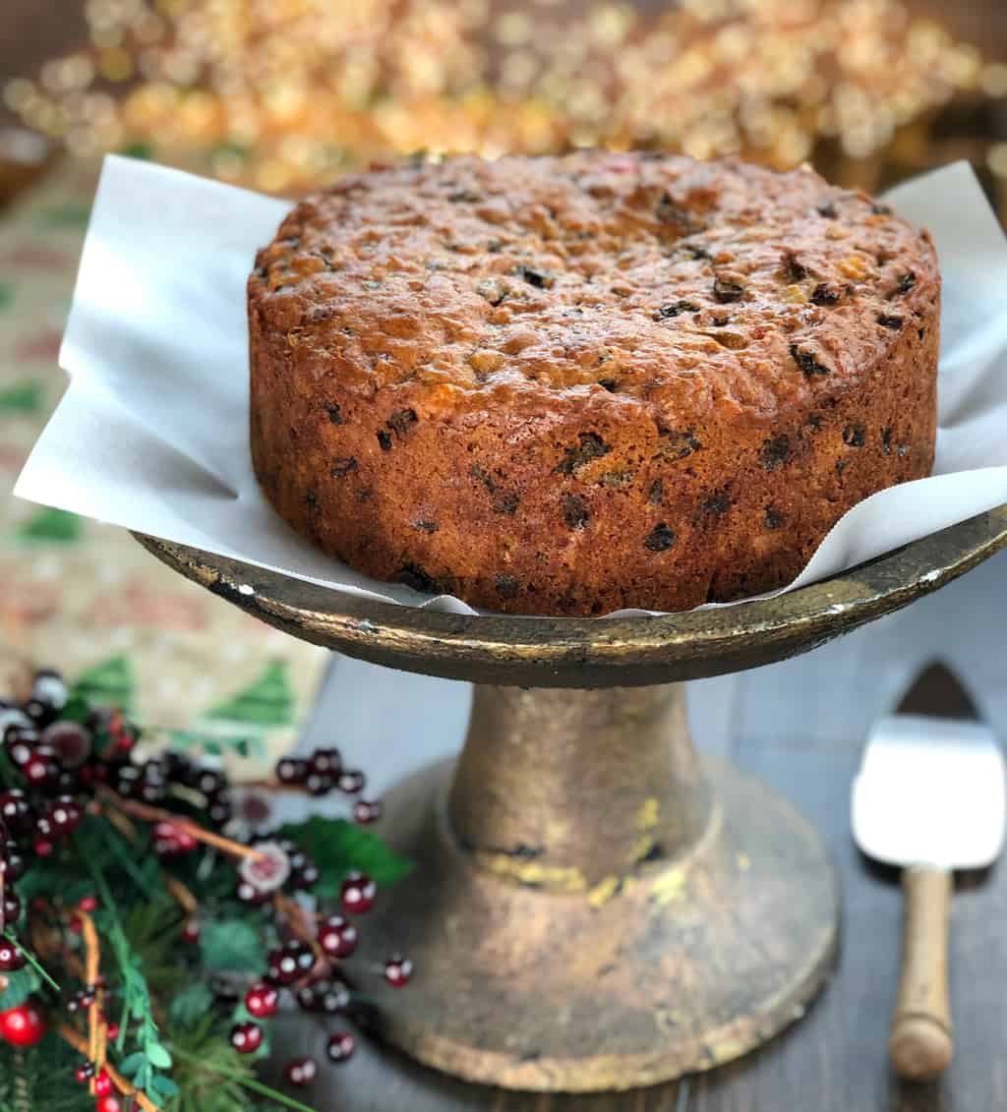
how long is the round fruit cake seen at 587,374 actually, not in the image
A rough figure will do.
Answer: Estimated 20 cm.
Hey, how wide's the green leaf seen at 346,853? A rough figure will do.
Answer: That'd be about 3 cm.
closer one? the round fruit cake seen at 587,374 / the cake stand base
Answer: I'd say the round fruit cake.
If you measured the cake stand base with a tape, what would you get along its longest side? A rough figure will do.
Answer: Approximately 16 cm.
